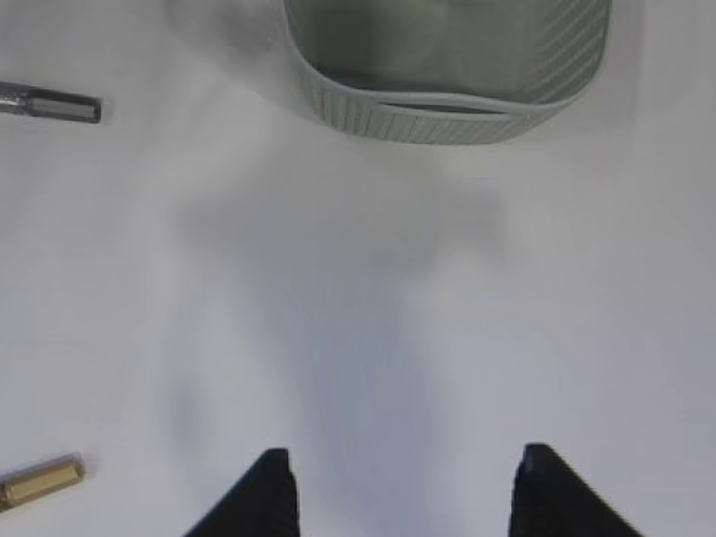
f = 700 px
end effector to the green basket located at [441, 114] axial: 232 mm
jaw tip to the silver glue pen located at [23, 100] distance: 338 mm
left/right shift for the green basket located at [441, 114]: right 23 mm
